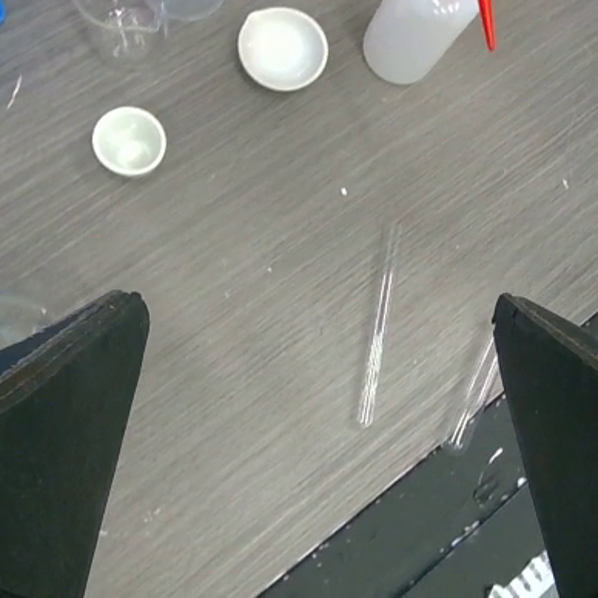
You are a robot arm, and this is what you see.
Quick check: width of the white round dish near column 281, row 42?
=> 6.4 cm wide.
